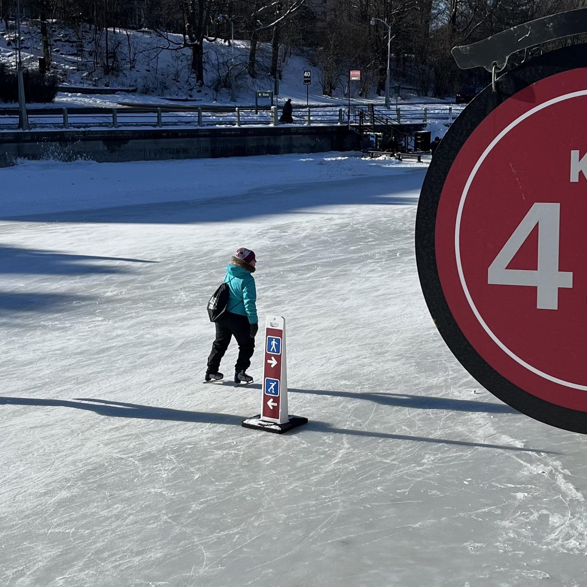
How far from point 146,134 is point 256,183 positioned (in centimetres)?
512

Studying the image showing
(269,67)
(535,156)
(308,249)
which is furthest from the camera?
(269,67)

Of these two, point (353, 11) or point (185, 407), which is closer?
point (185, 407)

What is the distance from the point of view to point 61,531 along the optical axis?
657 cm

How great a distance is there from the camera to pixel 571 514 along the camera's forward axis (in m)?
6.66

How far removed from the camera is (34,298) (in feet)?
46.0

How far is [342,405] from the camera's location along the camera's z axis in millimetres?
9273

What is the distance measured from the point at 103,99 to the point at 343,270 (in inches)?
1590

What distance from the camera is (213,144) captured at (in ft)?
118

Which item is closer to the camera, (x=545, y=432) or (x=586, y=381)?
(x=586, y=381)

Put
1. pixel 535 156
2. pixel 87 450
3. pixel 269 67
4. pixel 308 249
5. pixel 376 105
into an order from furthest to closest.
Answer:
pixel 269 67
pixel 376 105
pixel 308 249
pixel 87 450
pixel 535 156

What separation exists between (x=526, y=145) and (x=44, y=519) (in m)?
5.79

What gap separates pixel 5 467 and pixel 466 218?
22.0ft

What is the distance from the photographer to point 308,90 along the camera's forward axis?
190 ft

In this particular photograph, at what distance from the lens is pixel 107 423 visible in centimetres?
880

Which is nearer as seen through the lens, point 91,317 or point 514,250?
point 514,250

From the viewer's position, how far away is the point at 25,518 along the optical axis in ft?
22.4

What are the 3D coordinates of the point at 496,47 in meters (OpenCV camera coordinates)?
(0.39, -0.47, 1.78)

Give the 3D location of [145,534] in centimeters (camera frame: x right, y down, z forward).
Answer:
(-101, 165, 648)

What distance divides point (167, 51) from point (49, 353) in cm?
6056

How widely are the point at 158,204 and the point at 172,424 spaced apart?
1753 centimetres

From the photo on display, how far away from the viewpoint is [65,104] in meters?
48.8

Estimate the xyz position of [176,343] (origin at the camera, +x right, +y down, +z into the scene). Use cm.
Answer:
(-143, 60, 1154)
